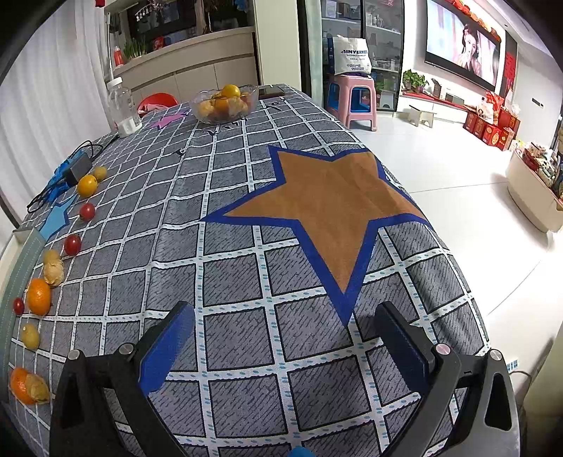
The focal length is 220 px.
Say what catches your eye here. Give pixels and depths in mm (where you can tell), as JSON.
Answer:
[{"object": "checked tablecloth", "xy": [246, 281], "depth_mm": 131}, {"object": "big brown star", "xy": [327, 204], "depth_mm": 165}, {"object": "glass bowl", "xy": [225, 104]}]

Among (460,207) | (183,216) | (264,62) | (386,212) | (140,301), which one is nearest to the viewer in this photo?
(140,301)

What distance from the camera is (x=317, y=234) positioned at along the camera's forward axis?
0.148m

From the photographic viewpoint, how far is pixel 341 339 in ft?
0.337

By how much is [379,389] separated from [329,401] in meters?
0.026

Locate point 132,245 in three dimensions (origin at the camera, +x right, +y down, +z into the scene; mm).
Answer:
(-131, 5, 156)

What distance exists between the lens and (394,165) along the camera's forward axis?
1.164 meters

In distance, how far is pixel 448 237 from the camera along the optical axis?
790 mm

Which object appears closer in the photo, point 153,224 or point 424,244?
point 424,244

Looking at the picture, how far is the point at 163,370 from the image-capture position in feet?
0.223

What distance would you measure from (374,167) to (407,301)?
0.438 feet

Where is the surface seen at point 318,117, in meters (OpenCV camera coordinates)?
(0.052, -0.179, 0.279)

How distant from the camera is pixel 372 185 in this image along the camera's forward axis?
16.9 centimetres

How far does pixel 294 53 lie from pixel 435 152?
126.7cm

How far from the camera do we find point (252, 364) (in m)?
0.099

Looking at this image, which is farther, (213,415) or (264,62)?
(264,62)

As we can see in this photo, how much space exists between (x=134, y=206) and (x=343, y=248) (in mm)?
212

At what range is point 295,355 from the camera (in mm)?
101
